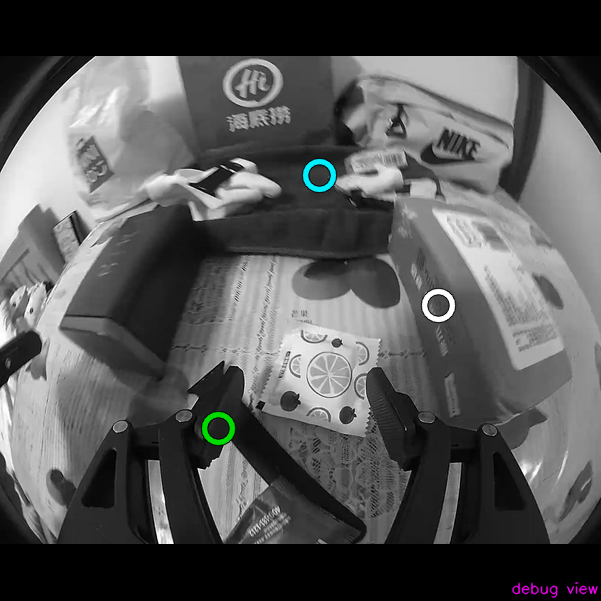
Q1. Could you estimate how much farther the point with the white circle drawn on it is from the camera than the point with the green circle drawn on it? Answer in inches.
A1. 1.6

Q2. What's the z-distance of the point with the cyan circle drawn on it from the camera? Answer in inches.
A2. 11.1

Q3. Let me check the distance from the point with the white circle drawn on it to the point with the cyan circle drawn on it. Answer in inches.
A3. 10.1

